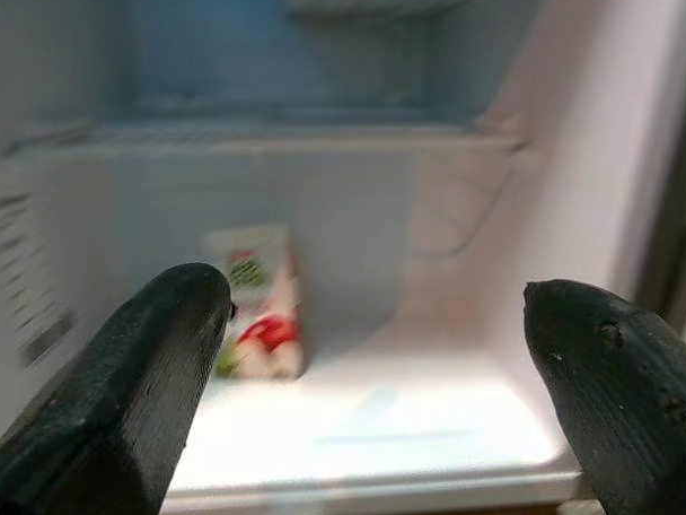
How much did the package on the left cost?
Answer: Can't tell from the photo
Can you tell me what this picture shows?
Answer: A robot gripper's two fingers reach toward the pale, blurry interior of what looks like a refrigerator or freezer, with a single colorful package standing inside near the back left.
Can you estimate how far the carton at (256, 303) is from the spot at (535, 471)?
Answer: around 20.8 cm
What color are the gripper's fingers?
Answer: Black
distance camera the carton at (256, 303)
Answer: around 33.1 cm
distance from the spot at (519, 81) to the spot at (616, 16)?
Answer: around 9.2 cm
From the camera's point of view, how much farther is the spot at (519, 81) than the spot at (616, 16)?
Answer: around 9.2 cm
